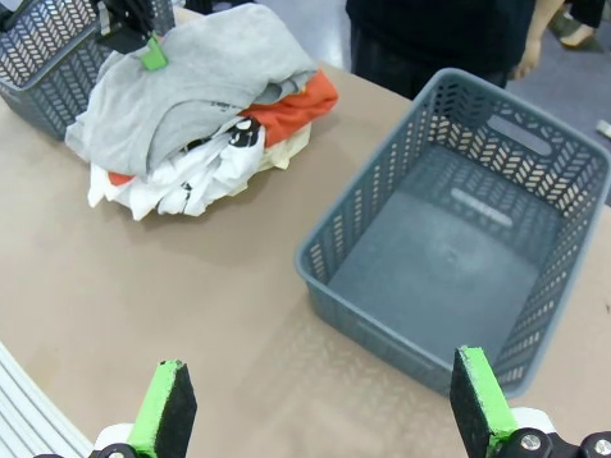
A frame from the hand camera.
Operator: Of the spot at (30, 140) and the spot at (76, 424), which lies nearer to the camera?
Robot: The spot at (76, 424) is closer.
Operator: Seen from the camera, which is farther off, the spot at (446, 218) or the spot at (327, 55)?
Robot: My answer is the spot at (327, 55).
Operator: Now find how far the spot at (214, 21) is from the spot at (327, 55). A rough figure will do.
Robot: ~157 centimetres
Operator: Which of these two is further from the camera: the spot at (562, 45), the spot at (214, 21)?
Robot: The spot at (562, 45) is more distant.
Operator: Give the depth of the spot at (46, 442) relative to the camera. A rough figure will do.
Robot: The depth is 56 centimetres.
